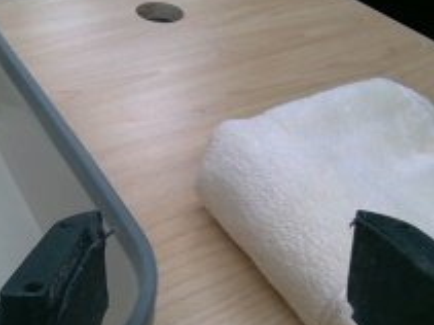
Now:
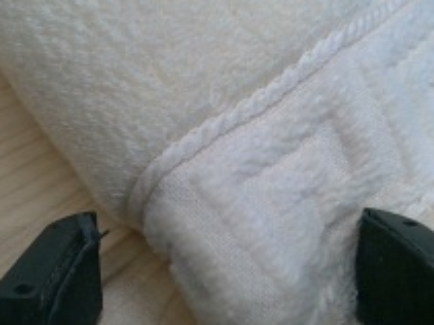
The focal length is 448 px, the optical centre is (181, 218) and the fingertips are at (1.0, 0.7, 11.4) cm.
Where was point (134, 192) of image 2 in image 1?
[326, 313]
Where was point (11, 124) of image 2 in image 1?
[241, 282]
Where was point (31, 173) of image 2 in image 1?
[255, 311]
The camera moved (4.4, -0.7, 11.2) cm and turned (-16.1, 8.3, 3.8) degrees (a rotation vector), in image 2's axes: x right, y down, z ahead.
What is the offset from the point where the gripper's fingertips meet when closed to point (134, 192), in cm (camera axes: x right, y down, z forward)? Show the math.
Same point in image 1: (326, 313)
Lens distortion: small
Without the rotation = (326, 313) rotated by (16.1, -8.3, -3.8) degrees = (257, 177)
Parallax in x = 257 - 134 = 123 px
Pixels from centre = 257 - 181 = 76 px
Depth = (focal length · move right - pixels from centre · move ahead) / parallax = (448 · 4.4 - 76 · 11.2) / 123 = (1971.2 - 851.2) / 123 = 1120 / 123 = 9.1 cm
Right of the camera = (x - centre x) · depth / focal length = (134 - 181) · 9.1 / 448 = -1.0 cm
Down from the camera = (y - centre y) · depth / focal length = (192 - 218) · 9.1 / 448 = -0.5 cm
From the fingertips = (right, down, depth) - fingertips = (-1.0, -0.5, 9.1) - (1.0, 0.7, 11.4) = (-2.0, -1.2, -2.3) cm
Would closing now pinch that exact spot? no
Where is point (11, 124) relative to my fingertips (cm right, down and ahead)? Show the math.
Same point in image 1: (241, 282)
Lens distortion: small
Without the rotation = (241, 282) rotated by (16.1, -8.3, -3.8) degrees = (175, 153)
Parallax in x = 175 - 11 = 164 px
Pixels from centre = 175 - 181 = -6 px
Depth = (focal length · move right - pixels from centre · move ahead) / parallax = (448 · 4.4 - (-6) · 11.2) / 164 = (1971.2 - (-67.2)) / 164 = 2038.4 / 164 = 12.4 cm
Right of the camera = (x - centre x) · depth / focal length = (11 - 181) · 12.4 / 448 = -4.7 cm
Down from the camera = (y - centre y) · depth / focal length = (124 - 218) · 12.4 / 448 = -2.6 cm
From the fingertips = (right, down, depth) - fingertips = (-4.7, -2.6, 12.4) - (1.0, 0.7, 11.4) = (-5.7, -3.3, 1.0) cm
Would closing now pinch that exact spot? no
